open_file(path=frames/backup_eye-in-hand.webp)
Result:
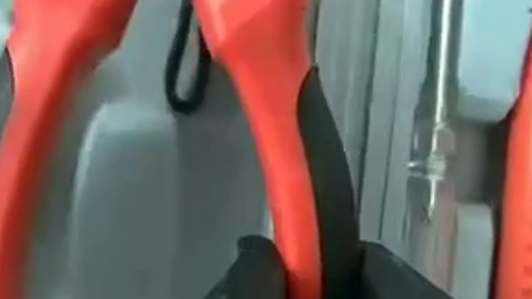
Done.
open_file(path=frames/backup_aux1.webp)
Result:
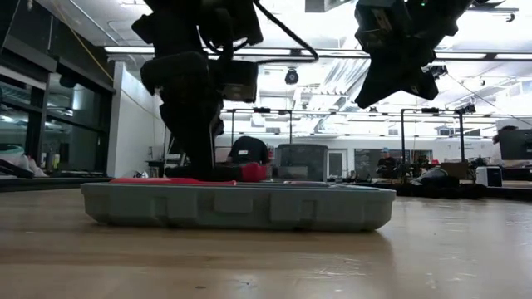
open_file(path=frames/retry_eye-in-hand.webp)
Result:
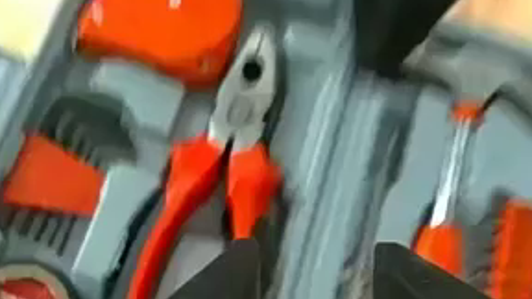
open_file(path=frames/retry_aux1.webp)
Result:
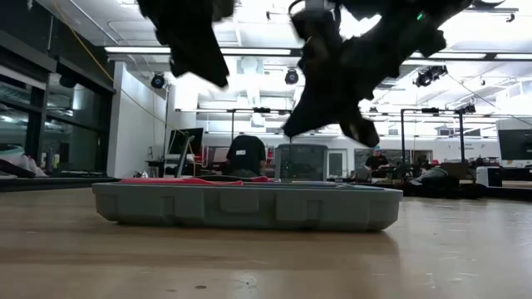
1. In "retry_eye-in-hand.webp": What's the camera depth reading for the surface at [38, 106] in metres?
0.230
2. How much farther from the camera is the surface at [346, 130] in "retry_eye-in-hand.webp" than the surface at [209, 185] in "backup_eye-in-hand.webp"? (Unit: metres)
0.124
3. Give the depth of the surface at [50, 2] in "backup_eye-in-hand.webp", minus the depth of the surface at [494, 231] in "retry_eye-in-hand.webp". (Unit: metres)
-0.155
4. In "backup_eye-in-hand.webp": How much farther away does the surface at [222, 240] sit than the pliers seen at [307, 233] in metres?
0.033
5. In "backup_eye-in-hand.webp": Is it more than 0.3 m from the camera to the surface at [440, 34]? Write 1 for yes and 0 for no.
0
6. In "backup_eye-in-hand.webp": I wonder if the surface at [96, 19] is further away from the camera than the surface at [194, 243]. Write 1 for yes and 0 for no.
0
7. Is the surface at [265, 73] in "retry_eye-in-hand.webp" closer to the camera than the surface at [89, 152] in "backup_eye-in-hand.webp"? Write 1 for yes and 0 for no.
0
